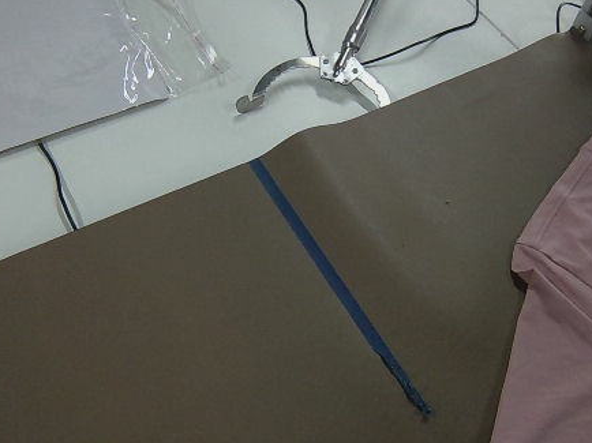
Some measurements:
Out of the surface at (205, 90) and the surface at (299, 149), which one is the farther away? surface at (205, 90)
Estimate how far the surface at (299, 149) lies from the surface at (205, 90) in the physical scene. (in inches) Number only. 9.1
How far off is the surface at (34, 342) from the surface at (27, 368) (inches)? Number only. 0.7
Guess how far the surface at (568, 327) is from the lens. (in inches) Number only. 18.0
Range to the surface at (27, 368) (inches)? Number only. 17.2
